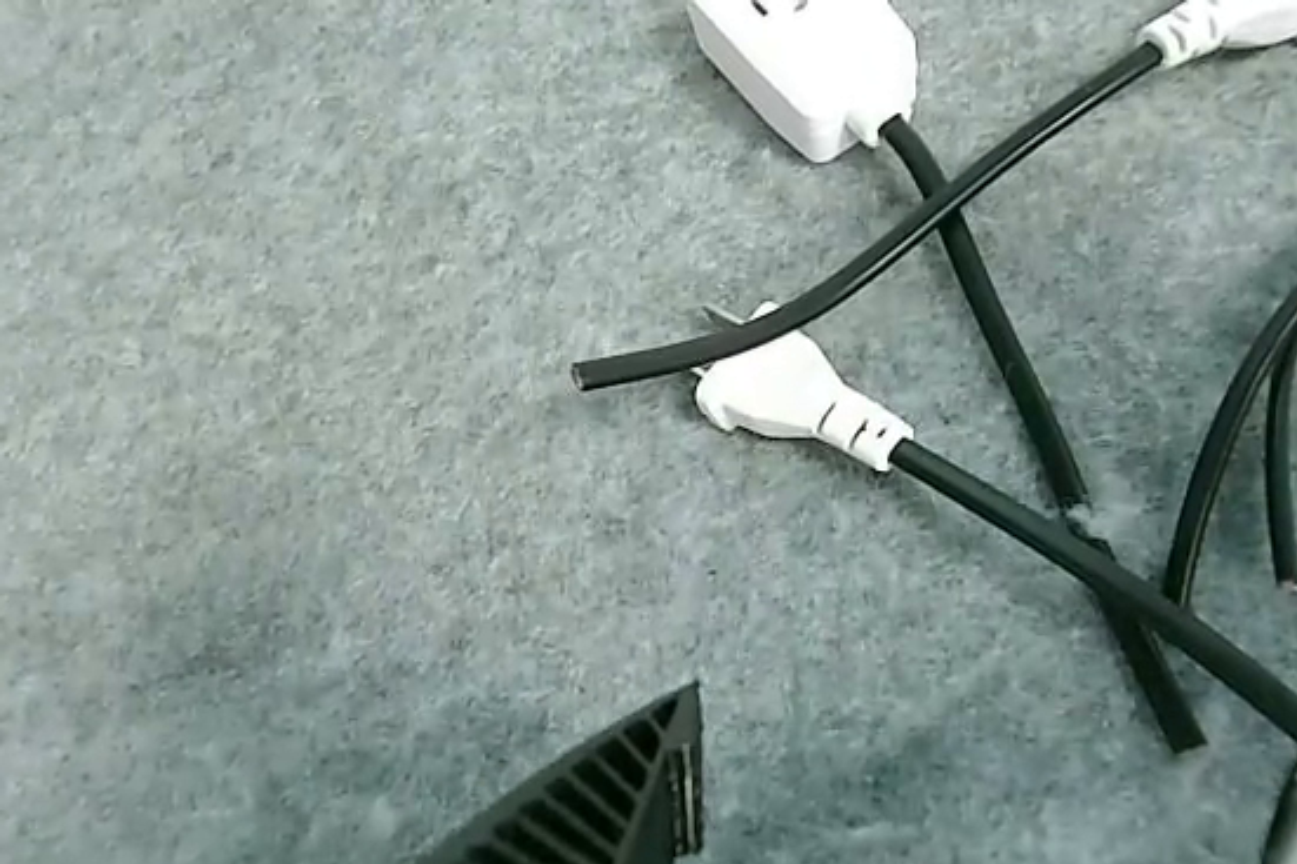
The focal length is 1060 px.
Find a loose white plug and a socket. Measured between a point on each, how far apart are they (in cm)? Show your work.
Loose white plug: at (801, 389), depth ≈ 18.9 cm
Socket: at (813, 57), depth ≈ 21.0 cm
Offset in the image plane ≈ 6.8 cm
Depth offset = 21.0 - 18.9 = 2.1 cm
Total distance = sqrt(offset in the image plane^2 + depth offset^2) = sqrt(6.8^2 + 2.1^2) = 7.1 cm
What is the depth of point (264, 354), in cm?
23.7
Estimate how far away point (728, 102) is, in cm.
23.3
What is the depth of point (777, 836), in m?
0.17
